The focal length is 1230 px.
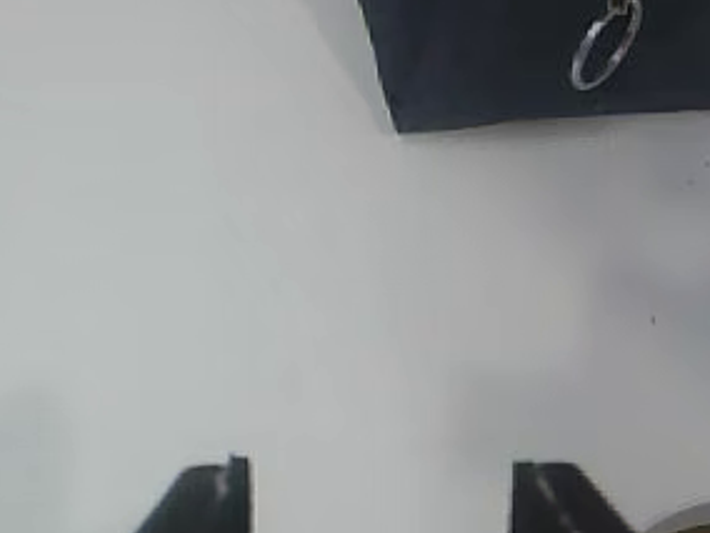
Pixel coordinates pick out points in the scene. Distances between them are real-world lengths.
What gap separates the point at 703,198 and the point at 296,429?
0.553 feet

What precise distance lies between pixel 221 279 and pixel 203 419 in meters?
0.051

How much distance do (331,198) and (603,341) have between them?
10.3cm

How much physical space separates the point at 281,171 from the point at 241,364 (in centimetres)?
7.8

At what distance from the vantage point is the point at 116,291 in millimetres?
395

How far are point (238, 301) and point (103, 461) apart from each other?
6.7 centimetres

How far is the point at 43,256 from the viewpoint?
0.400 metres

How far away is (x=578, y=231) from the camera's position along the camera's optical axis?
41.9 cm

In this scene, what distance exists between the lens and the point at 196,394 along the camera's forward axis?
1.229ft

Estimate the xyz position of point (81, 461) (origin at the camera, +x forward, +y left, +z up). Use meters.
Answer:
(0.360, 0.080, -0.057)

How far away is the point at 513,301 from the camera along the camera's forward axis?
0.401 m

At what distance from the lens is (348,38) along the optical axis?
46.5 centimetres

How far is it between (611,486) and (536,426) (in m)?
0.028

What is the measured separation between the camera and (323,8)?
18.68 inches

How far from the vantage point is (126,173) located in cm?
42.2

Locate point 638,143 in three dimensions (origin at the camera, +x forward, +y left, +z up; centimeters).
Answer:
(44.4, -10.3, 4.4)

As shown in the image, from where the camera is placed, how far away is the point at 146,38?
459 millimetres

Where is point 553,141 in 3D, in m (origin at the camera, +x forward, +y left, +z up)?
(0.442, -0.072, 0.045)
